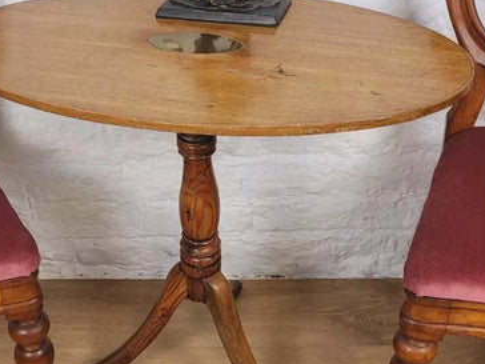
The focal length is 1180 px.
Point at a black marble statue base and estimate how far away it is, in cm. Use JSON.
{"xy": [225, 7], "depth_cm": 228.9}
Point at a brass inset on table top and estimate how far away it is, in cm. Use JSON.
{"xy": [193, 43], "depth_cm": 216.2}
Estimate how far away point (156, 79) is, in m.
2.006
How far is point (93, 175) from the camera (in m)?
2.825
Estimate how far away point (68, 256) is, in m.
2.947
